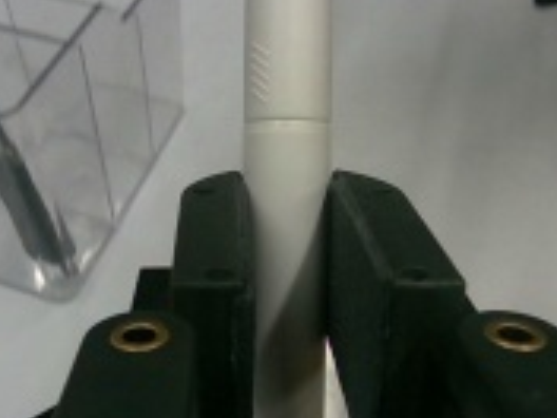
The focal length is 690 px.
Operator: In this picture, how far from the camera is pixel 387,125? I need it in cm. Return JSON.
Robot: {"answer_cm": 34.6}
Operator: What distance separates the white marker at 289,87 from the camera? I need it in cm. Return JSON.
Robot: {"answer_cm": 9.1}
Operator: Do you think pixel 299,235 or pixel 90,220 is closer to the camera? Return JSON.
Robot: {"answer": "pixel 299,235"}
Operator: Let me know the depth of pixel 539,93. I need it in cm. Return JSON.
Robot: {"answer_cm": 36.4}
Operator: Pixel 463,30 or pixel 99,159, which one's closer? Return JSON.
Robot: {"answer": "pixel 99,159"}
